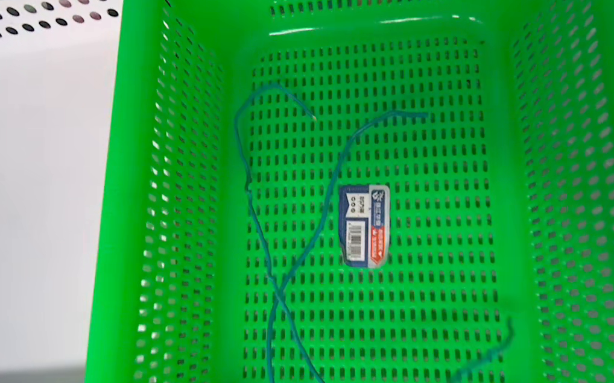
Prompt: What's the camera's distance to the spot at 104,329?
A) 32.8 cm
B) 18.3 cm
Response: B

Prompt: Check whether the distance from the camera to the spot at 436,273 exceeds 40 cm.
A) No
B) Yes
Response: A

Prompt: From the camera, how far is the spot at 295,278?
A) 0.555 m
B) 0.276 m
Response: B

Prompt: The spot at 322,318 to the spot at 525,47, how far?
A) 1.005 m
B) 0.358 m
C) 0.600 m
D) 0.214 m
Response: D

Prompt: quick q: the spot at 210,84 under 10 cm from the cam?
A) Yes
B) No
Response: B

